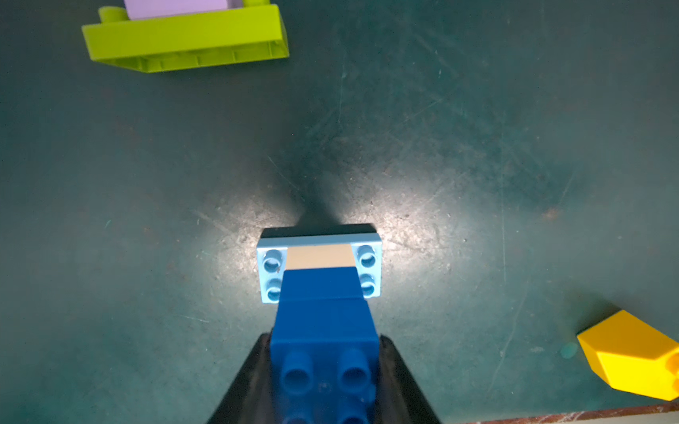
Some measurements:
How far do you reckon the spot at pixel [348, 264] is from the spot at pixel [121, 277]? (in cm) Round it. 12 cm
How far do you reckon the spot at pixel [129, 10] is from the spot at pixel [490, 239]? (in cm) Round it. 17 cm
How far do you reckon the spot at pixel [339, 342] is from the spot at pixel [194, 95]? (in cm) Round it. 11 cm
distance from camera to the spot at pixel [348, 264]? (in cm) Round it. 11 cm
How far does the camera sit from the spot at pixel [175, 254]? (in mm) 130 mm
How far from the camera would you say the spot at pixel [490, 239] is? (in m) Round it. 0.14 m
